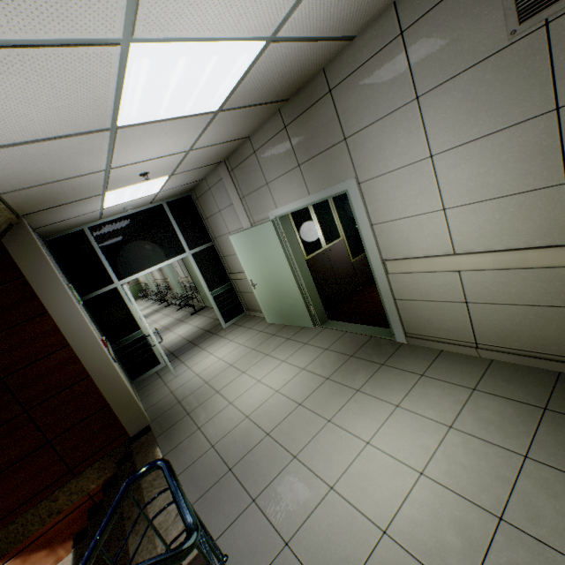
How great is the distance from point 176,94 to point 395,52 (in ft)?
5.99

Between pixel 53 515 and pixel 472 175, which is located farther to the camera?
pixel 53 515

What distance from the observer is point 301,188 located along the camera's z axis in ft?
12.7

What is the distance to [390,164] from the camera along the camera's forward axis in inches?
110

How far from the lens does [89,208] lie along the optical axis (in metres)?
4.45

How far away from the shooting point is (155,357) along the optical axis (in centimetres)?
618

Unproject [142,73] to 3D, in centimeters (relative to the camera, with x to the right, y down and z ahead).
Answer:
(-89, -133, 180)

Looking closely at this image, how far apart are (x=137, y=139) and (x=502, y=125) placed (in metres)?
3.07

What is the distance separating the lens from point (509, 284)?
248cm

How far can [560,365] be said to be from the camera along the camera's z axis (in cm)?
246

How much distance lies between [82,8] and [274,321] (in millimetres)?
5180

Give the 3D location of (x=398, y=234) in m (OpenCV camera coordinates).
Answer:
(1.26, -0.52, 3.08)

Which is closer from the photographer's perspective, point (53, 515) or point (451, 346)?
point (451, 346)

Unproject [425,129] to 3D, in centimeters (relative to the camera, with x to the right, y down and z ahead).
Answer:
(123, -132, 243)

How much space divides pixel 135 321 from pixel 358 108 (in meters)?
5.61

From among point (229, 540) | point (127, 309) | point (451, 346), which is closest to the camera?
point (229, 540)

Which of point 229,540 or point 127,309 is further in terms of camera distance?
point 127,309

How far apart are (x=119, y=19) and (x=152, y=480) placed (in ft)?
13.0

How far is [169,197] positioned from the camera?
6223mm

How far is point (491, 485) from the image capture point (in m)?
1.90

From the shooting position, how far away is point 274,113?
11.7 ft

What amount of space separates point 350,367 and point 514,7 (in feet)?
11.3

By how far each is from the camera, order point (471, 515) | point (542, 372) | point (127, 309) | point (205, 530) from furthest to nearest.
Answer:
point (127, 309) → point (542, 372) → point (205, 530) → point (471, 515)
